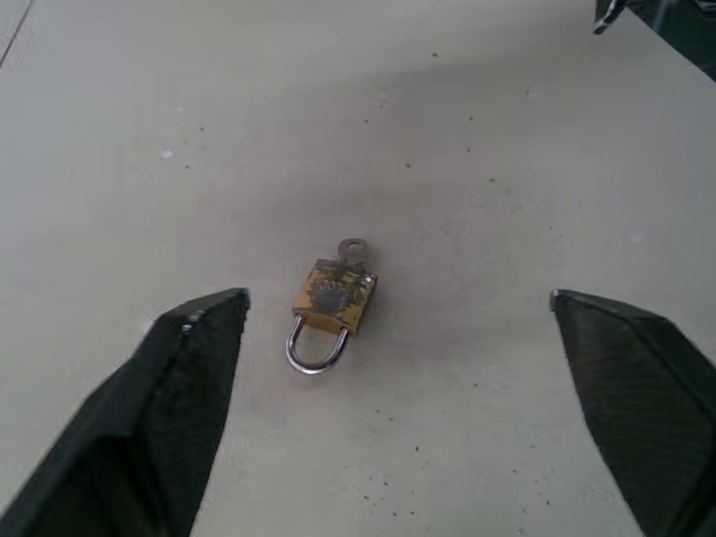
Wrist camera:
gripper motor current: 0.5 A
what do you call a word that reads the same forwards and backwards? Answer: It's called a palindrome.
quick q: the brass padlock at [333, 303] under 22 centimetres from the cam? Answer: yes
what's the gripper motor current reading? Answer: The gripper motor current reads 0.5 A.
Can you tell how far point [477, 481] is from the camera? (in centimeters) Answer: Its depth is about 12.4 centimetres.
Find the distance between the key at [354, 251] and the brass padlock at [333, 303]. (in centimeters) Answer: About 3.1 centimetres, straight-line.
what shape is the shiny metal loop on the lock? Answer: A rounded U shape
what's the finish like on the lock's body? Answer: It's worn and patchy, with dark blotches over a yellowish-brown metal.
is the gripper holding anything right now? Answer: No, the fingers are open and there's nothing between them in their grasp.
